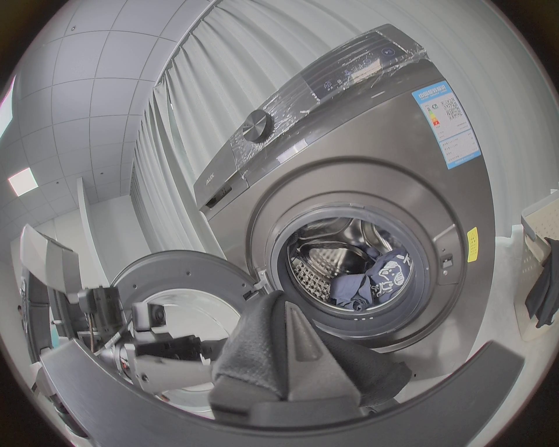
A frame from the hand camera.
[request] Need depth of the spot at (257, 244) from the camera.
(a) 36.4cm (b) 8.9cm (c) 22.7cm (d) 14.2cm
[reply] a
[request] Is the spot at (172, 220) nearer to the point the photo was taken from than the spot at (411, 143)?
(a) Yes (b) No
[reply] b
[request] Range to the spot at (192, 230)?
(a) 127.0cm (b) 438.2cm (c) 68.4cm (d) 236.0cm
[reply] a
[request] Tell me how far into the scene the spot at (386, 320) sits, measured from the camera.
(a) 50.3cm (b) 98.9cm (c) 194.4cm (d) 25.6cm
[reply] d
